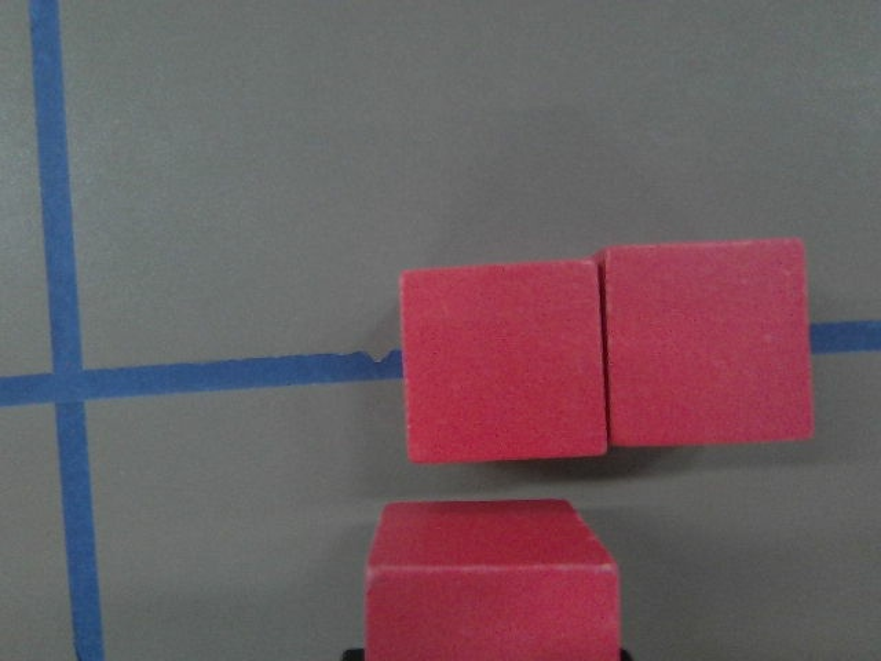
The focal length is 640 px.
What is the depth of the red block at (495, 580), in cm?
13.3
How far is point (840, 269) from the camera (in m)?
0.211
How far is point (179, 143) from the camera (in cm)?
21.4
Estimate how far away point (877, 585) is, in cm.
21.0
